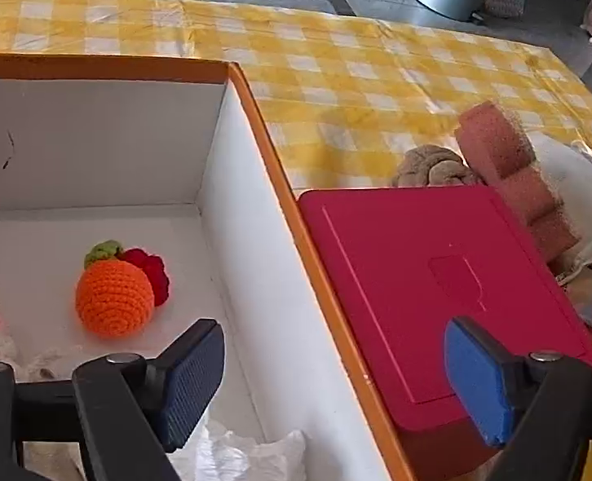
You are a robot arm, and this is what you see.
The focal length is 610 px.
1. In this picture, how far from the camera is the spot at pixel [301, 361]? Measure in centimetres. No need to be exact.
26
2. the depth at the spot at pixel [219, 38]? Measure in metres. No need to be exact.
0.54
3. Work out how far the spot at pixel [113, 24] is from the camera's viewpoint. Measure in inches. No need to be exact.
20
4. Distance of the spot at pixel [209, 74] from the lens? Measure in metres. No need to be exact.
0.32
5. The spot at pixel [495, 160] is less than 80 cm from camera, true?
yes
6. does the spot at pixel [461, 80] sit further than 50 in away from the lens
no
